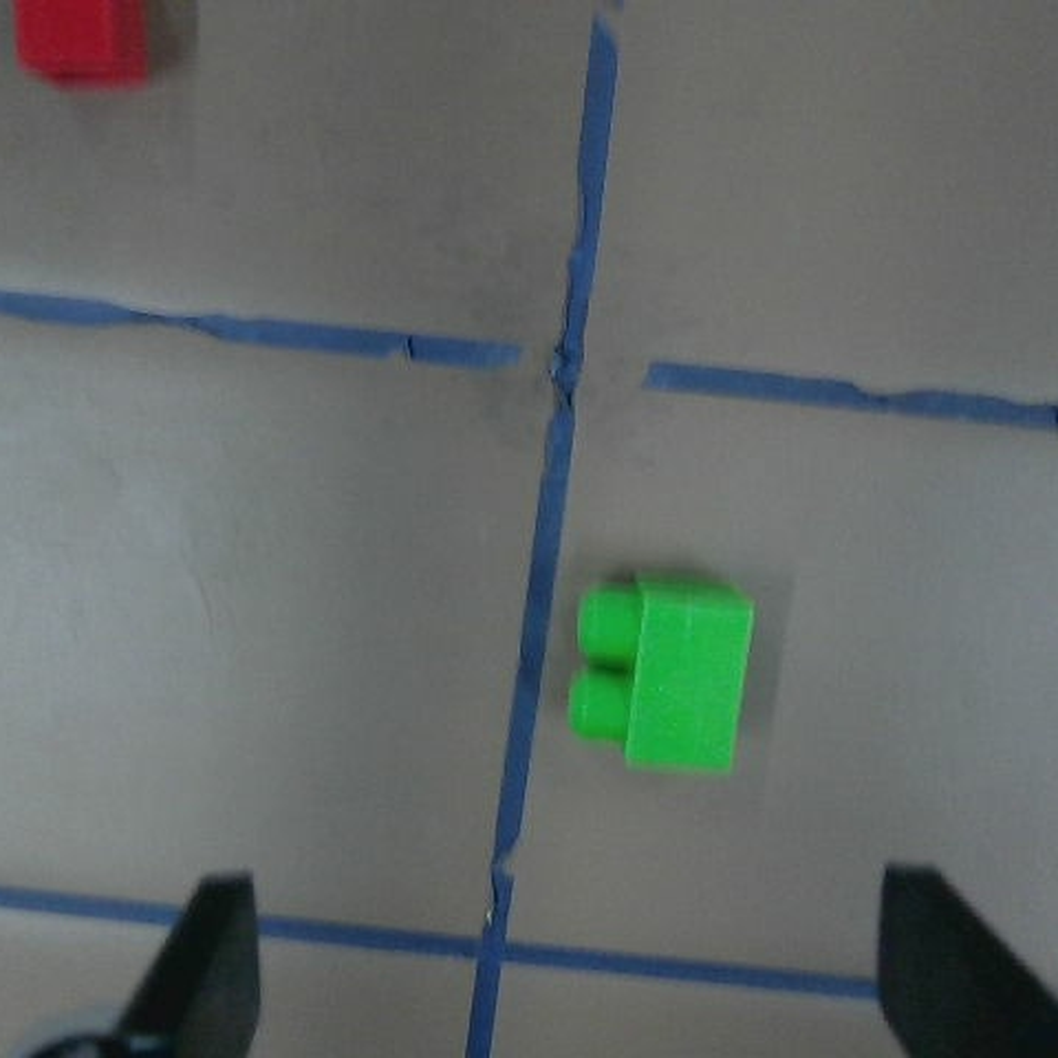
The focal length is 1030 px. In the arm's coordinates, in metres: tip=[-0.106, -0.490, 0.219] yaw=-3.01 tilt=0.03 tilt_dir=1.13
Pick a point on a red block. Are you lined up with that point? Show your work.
Red block: at (73, 42)
Spot straight below the gripper: (528, 599)
Error right in the image ≈ -0.142 m
Error up in the image ≈ 0.191 m
Image right, in the arm's axes = (cos(yaw), sin(yaw)) = (cos(-3.01), sin(-3.01)) = (-0.991, -0.131)
Image up, in the arm's axes = (-sin(yaw), cos(yaw)) = (0.131, -0.991)
Move = error right × image right + error up × image up = -0.142 × (-0.991, -0.131) + 0.191 × (0.131, -0.991) = (0.166, -0.171) m
New position = tip + move = (-0.106, -0.490) + (0.166, -0.171) = (0.060, -0.661) m
Length of the move = √(0.166² + (-0.171)²) = 0.238 m
Lined up (within 0.02 m)? 0.238 ≥ 0.02, so no
